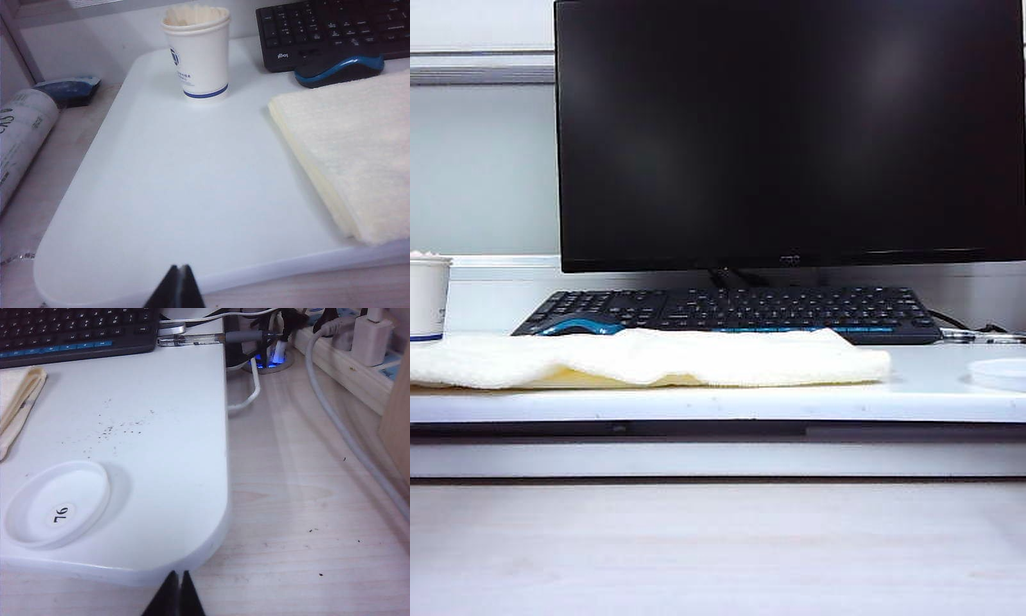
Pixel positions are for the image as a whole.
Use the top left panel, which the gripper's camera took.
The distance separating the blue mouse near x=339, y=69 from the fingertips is 0.301 m.
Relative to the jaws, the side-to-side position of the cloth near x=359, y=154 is 0.117 m right.
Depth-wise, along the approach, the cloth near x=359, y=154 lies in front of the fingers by 0.125 m.
